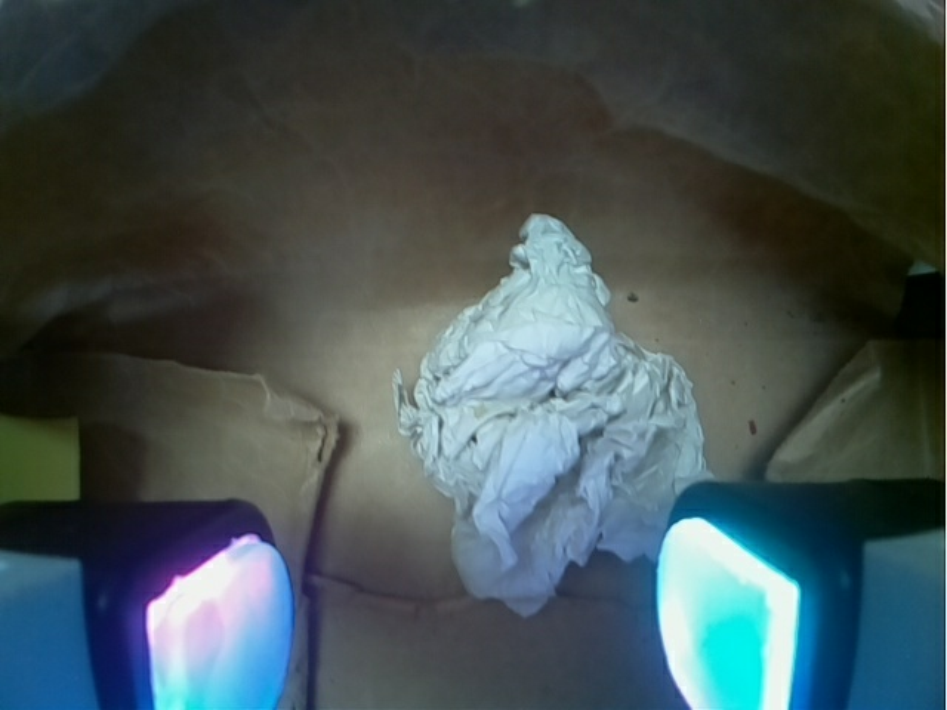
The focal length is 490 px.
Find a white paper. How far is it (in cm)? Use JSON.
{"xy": [557, 429], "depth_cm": 8.3}
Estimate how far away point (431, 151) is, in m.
0.099
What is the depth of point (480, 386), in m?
0.088
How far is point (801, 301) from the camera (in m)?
0.116
